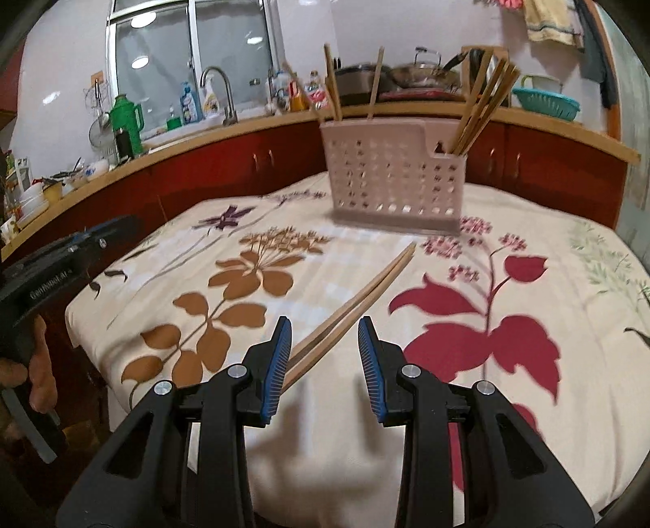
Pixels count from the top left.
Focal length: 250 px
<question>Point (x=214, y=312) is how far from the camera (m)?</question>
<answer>0.237 m</answer>
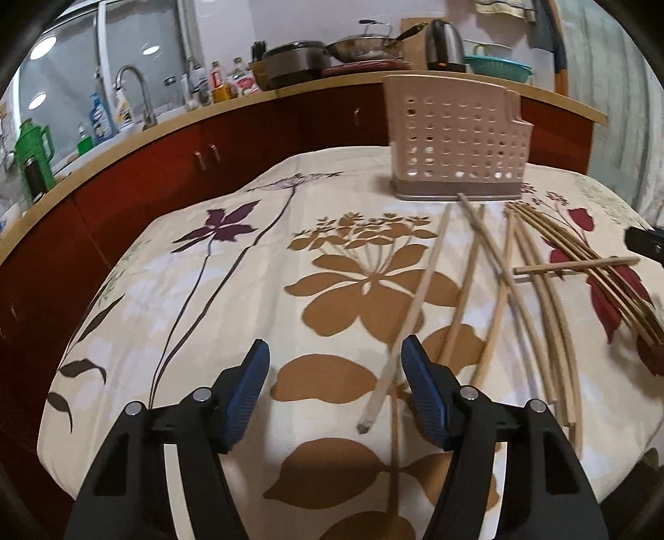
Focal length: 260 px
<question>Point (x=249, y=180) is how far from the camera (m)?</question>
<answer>0.799 m</answer>
